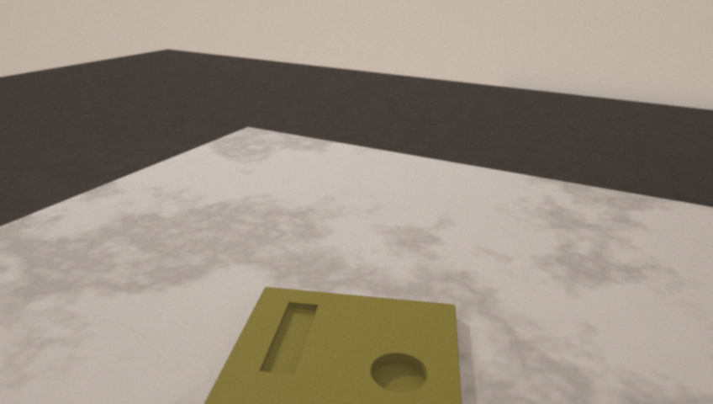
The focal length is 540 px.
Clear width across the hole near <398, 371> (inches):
1.1
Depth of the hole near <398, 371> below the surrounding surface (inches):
0.3
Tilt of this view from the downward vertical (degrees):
66
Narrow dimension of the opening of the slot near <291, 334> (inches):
0.7
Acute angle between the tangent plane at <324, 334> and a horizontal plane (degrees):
0
